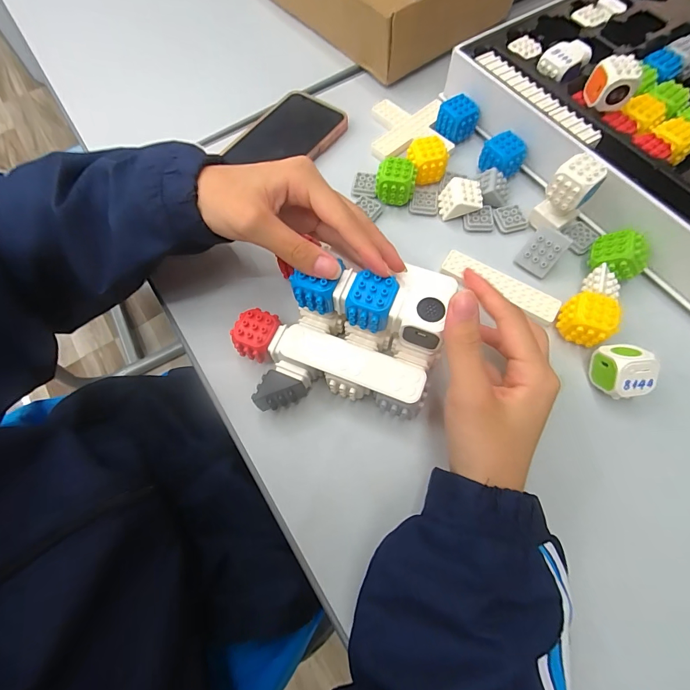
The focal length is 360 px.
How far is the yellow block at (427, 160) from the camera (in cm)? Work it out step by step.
Edge pixels: (428, 135), (428, 185)
Real size ≈ 4.9 cm
Size in pixels = 185 - 135 = 50 px
Distance = focal length · real size / size in pixels = 360 · 4.9 / 50 = 35.3 cm
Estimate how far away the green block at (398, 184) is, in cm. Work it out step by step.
Edge pixels: (395, 156), (395, 206)
Real size ≈ 4.9 cm
Size in pixels = 206 - 156 = 50 px
Distance = focal length · real size / size in pixels = 360 · 4.9 / 50 = 35.3 cm
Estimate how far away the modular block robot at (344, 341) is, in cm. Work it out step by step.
Edge pixels: (231, 340), (442, 340)
Real size ≈ 15.2 cm
Size in pixels = 442 - 231 = 211 px
Distance = focal length · real size / size in pixels = 360 · 15.2 / 211 = 25.9 cm
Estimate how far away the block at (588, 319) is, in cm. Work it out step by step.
Edge pixels: (555, 319), (621, 319)
Real size ≈ 5.3 cm
Size in pixels = 621 - 555 = 66 px
Distance = focal length · real size / size in pixels = 360 · 5.3 / 66 = 28.9 cm
